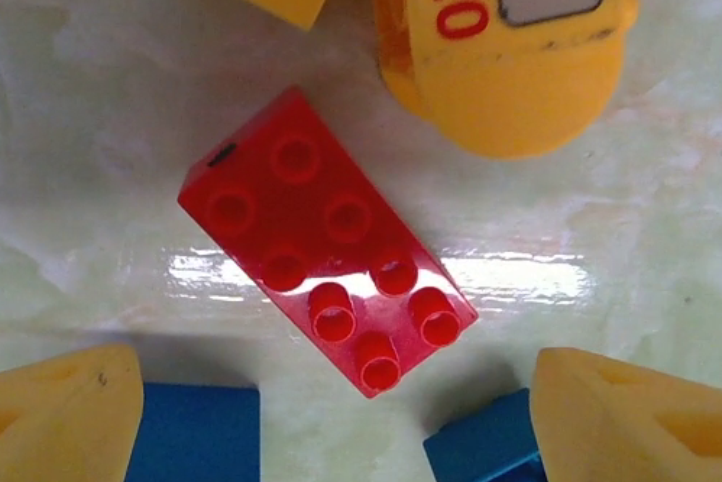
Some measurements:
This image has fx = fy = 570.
- If the red eight-stud brick near (326, 238) were pushed sideways until it fit snugly against the blue brick near (191, 445), which way would it travel in the photo, right or left?
= left
- Measured horizontally, which is nearer the right border of the photo: the blue brick near (191, 445) or the red eight-stud brick near (326, 238)?
= the red eight-stud brick
